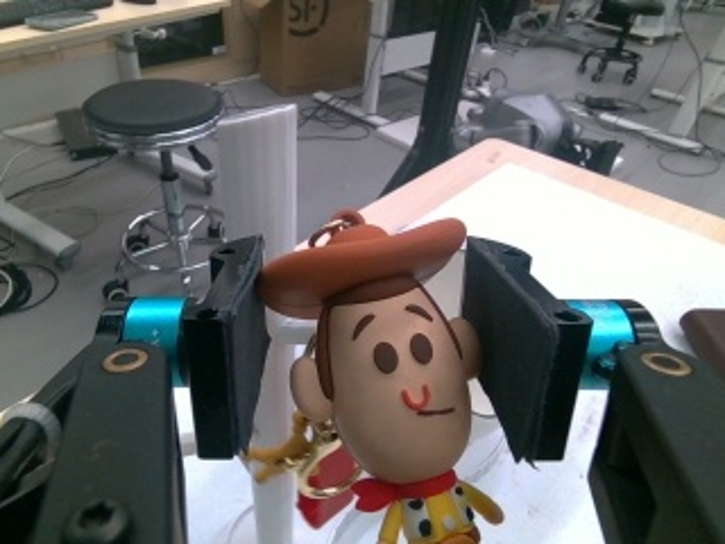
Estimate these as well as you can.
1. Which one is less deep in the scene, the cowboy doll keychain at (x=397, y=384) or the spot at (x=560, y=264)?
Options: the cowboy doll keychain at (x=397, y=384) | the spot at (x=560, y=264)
the cowboy doll keychain at (x=397, y=384)
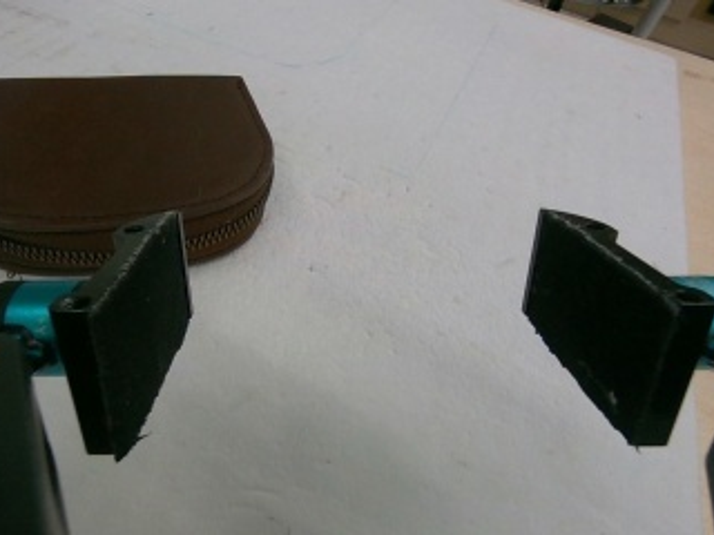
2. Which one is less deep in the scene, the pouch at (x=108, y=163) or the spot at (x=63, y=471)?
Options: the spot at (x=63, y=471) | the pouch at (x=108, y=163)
the spot at (x=63, y=471)
